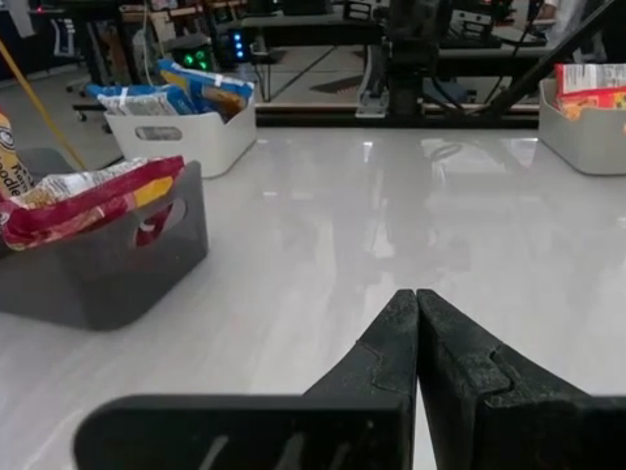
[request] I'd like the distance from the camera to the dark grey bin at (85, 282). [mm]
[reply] 277 millimetres
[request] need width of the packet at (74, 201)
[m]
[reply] 0.033 metres
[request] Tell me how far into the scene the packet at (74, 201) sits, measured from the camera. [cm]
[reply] 25.3 centimetres
